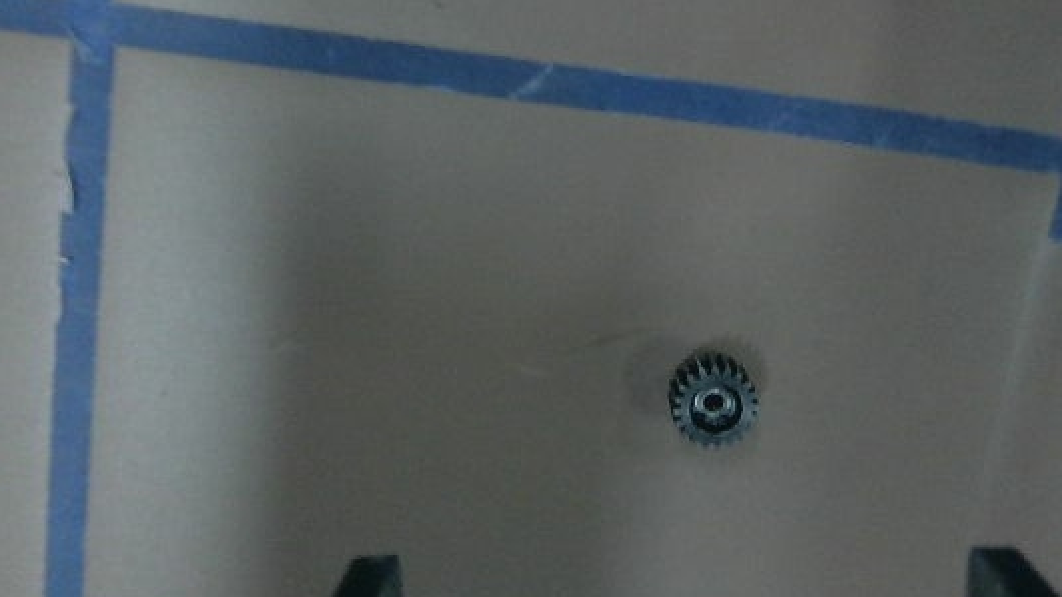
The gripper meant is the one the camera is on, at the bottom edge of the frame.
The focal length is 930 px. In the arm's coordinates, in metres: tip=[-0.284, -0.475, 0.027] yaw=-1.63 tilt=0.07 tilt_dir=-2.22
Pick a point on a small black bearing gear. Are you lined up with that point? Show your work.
Small black bearing gear: at (713, 404)
Going straight down, the gripper lands at: (638, 415)
Gap right in the image ~ 0.019 m
Gap up in the image ~ 0.003 m
Image right, in the arm's axes = (cos(yaw), sin(yaw)) = (cos(-1.63), sin(-1.63)) = (-0.059, -0.998)
Image up, in the arm's axes = (-sin(yaw), cos(yaw)) = (0.998, -0.059)
Move = gap right * image right + gap up * image up = 0.019 * (-0.059, -0.998) + 0.003 * (0.998, -0.059) = (0.002, -0.019) m
New position = tip + move = (-0.284, -0.475) + (0.002, -0.019) = (-0.282, -0.494) m
Length of the move = sqrt(0.002**2 + (-0.019)**2) = 0.019 m
Lined up (within 0.02 m)? 0.019 < 0.02, so yes
